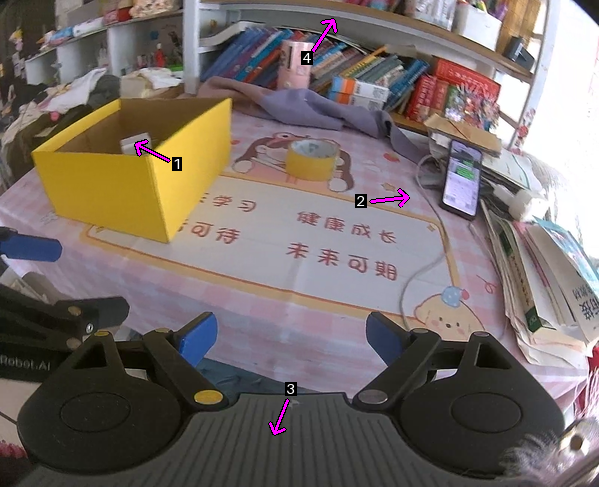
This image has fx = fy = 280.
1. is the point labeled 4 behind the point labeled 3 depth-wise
yes
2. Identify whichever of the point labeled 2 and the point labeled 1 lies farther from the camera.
the point labeled 2
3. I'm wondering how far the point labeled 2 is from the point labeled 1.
462 mm
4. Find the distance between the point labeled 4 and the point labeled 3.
961 mm
